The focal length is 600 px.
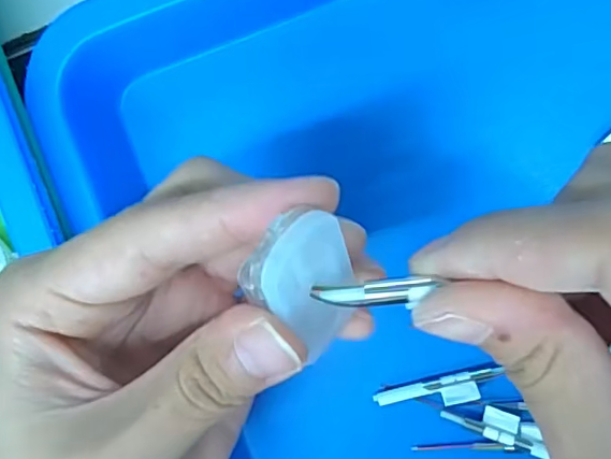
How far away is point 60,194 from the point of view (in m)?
0.229

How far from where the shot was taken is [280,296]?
11.5 cm

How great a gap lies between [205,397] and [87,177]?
0.132 m

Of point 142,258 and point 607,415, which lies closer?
point 607,415

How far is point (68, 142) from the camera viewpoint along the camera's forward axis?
228 mm

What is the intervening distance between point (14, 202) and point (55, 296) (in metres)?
0.098

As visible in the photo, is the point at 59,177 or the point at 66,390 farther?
the point at 59,177

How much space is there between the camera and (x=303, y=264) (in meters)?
0.117

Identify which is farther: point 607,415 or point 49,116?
point 49,116

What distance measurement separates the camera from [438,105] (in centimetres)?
24.3

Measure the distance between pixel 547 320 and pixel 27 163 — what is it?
185 mm

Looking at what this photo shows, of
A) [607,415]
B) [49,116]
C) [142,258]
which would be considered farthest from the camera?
[49,116]

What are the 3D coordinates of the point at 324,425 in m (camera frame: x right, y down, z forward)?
(0.009, 0.086, 0.263)

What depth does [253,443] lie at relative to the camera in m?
0.257

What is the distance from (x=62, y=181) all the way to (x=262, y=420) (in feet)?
0.414

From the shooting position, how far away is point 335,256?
0.125 meters

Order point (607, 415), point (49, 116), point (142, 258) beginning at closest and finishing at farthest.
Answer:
point (607, 415) → point (142, 258) → point (49, 116)

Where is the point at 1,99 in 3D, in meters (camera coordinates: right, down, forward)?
(-0.105, -0.045, 0.216)

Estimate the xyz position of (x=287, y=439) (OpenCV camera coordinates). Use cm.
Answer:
(-0.7, 9.1, 26.0)

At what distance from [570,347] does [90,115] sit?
190mm

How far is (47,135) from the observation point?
22.7 centimetres

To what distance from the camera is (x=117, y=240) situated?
130mm

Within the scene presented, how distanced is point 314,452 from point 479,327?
6.90 inches
